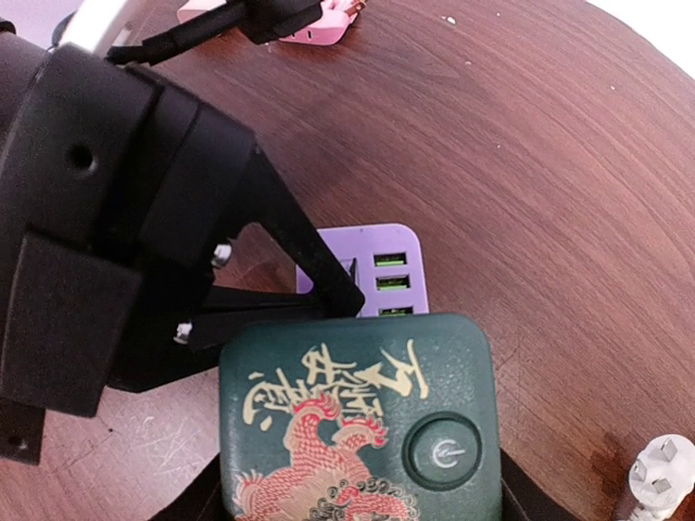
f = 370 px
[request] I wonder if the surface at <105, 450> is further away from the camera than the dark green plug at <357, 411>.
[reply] yes
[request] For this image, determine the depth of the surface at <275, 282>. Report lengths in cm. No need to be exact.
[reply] 17
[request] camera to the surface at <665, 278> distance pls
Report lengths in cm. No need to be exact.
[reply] 16
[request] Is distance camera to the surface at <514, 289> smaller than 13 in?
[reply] yes
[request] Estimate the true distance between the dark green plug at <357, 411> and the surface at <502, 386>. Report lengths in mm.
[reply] 114
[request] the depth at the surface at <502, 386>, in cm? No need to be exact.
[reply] 15
